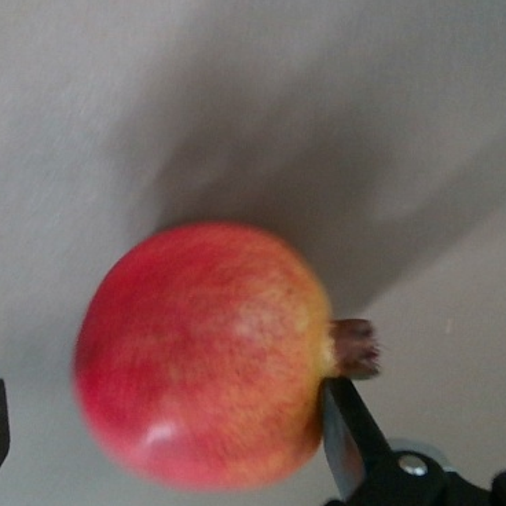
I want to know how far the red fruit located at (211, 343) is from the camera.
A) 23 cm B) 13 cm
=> B) 13 cm
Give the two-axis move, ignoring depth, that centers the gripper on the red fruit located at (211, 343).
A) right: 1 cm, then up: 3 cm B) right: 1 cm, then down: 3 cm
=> A) right: 1 cm, then up: 3 cm
